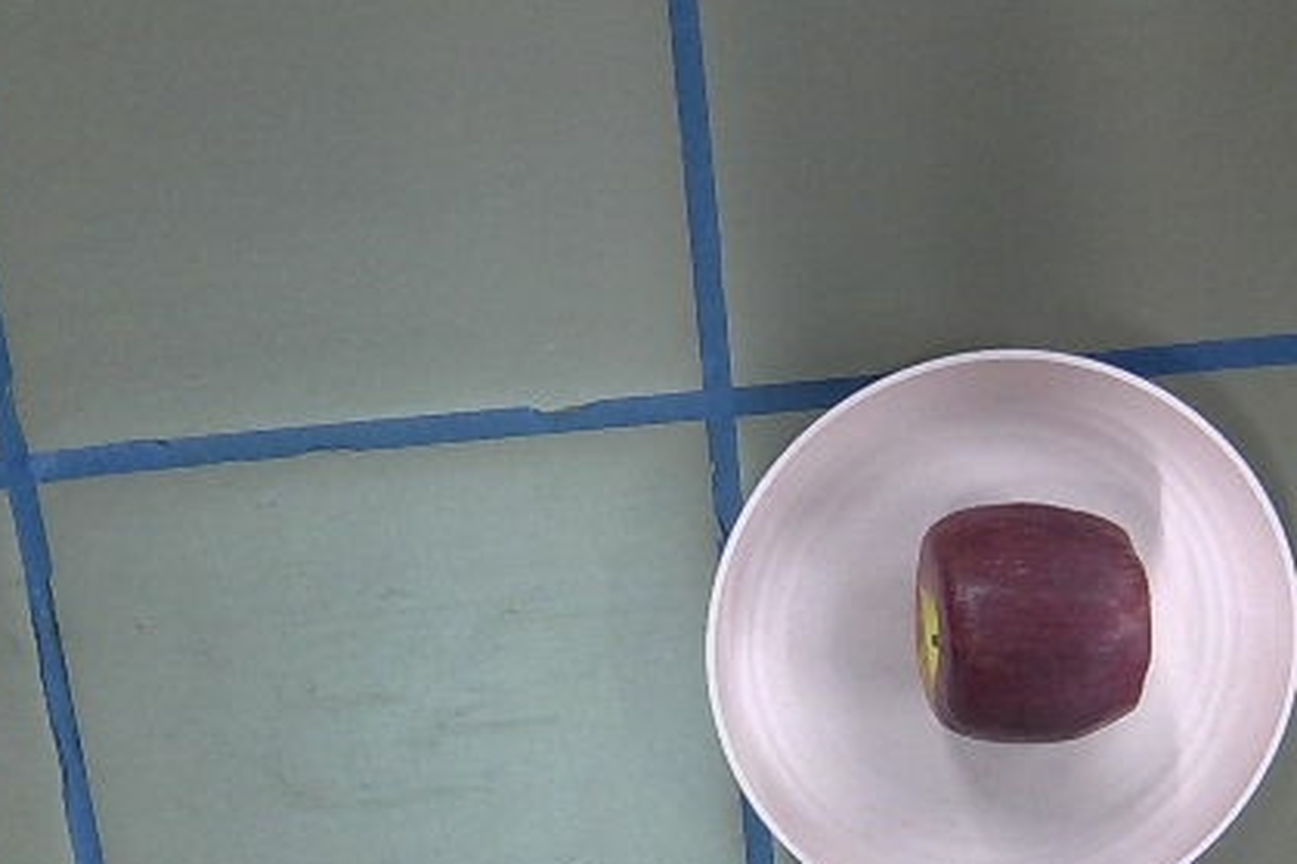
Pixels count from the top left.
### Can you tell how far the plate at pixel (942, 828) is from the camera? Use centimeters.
51.3cm.

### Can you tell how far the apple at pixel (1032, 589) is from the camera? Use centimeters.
42.4cm.

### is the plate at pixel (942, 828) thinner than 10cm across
No.

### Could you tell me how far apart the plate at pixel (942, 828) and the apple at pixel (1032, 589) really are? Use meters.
0.122m.

